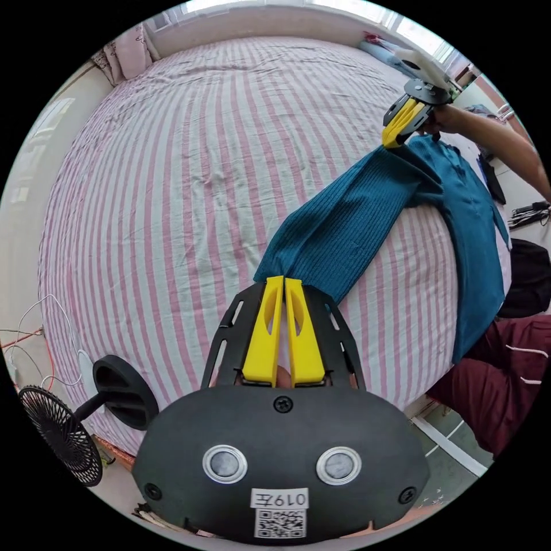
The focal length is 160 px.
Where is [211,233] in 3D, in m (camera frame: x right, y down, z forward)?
(-0.091, -0.061, 0.205)

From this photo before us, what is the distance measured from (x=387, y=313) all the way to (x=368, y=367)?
97mm

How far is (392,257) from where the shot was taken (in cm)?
22.4

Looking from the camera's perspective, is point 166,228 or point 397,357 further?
point 397,357

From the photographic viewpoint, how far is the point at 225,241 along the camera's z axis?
208 millimetres

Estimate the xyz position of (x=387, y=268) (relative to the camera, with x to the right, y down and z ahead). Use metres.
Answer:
(0.173, -0.015, 0.223)

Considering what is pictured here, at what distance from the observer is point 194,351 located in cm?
19.8

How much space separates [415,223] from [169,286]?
1.405 feet

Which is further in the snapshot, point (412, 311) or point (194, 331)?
point (412, 311)

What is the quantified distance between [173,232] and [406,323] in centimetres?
40.8

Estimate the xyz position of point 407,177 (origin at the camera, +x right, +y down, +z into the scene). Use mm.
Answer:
(269, -210, 229)

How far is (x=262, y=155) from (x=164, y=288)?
0.813 feet

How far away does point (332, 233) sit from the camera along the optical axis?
0.22 meters

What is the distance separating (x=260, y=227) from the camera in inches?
8.32

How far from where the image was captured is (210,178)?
8.05 inches

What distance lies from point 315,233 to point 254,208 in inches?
3.62

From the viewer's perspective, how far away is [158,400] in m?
0.19

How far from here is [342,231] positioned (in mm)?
221

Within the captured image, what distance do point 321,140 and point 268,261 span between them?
241 mm

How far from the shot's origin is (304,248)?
0.21 meters
